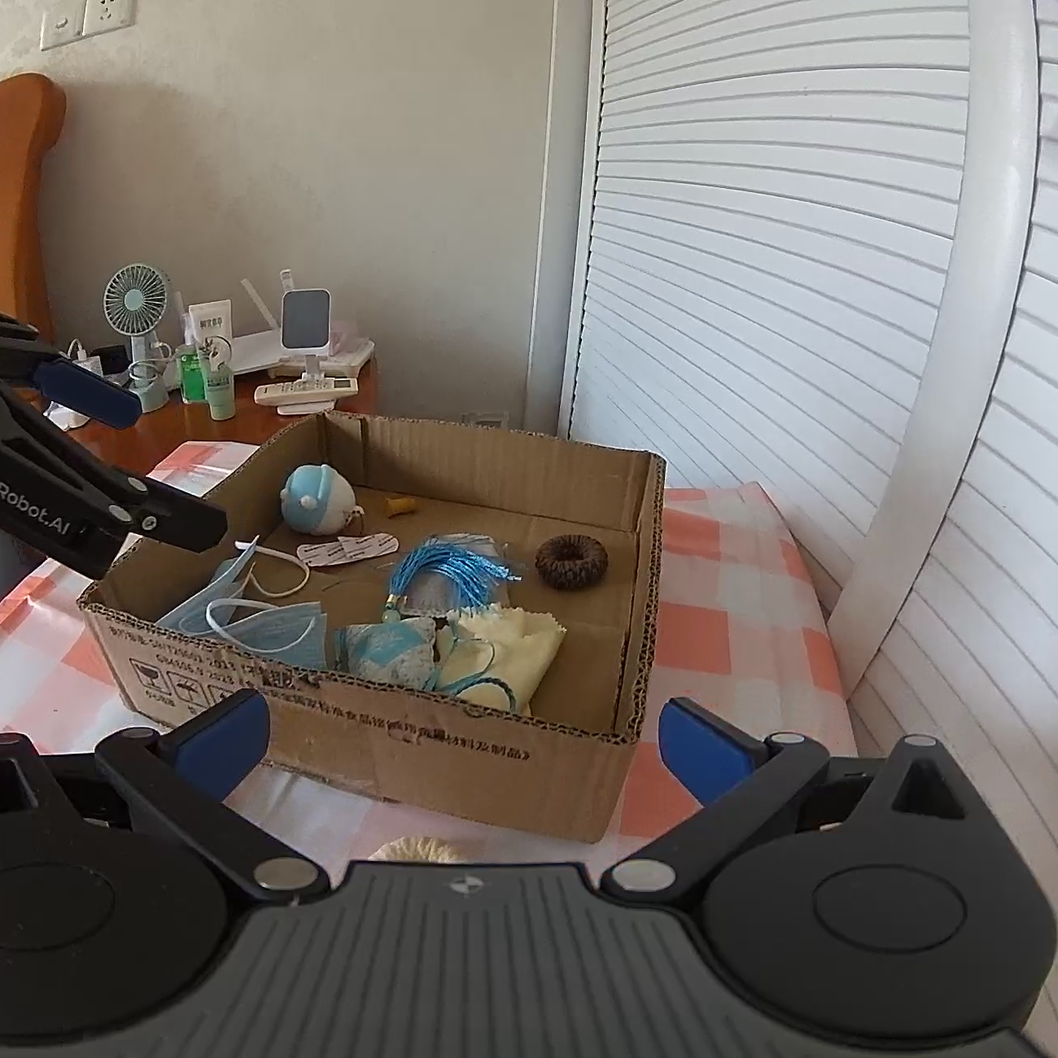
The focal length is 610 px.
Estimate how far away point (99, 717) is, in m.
0.286
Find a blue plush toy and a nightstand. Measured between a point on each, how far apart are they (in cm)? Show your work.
Blue plush toy: pixel (316, 497), depth ≈ 37.4 cm
Nightstand: pixel (159, 431), depth ≈ 70.9 cm
Difference in the image plane ≈ 33.2 cm
Depth difference = 70.9 − 37.4 = 33.5 cm
Total distance = √(difference in the image plane² + depth difference²) = √(33.2² + 33.5²) = 47.2 cm
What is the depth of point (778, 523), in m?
0.457
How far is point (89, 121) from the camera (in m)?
0.647
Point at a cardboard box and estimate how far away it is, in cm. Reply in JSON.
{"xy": [552, 769], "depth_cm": 20.9}
